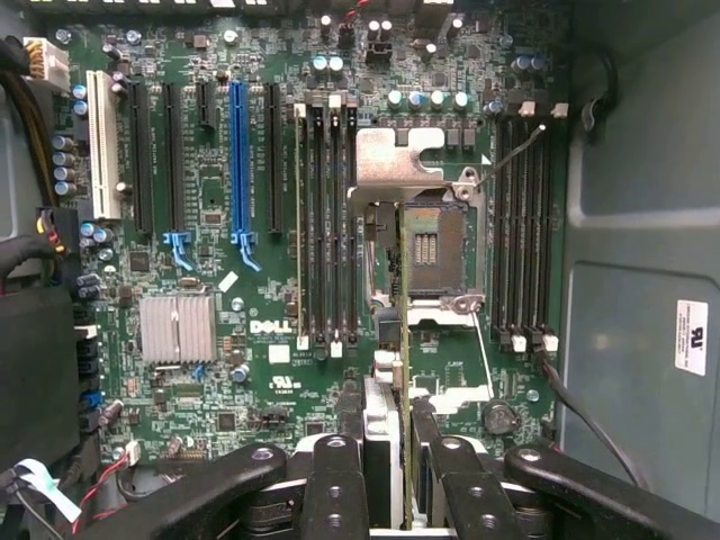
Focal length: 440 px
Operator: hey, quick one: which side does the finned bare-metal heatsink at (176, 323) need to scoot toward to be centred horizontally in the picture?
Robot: right
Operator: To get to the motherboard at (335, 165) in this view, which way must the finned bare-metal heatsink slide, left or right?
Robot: right
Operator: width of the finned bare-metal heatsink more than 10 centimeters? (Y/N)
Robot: N
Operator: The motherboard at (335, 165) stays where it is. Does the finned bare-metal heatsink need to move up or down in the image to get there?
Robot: up
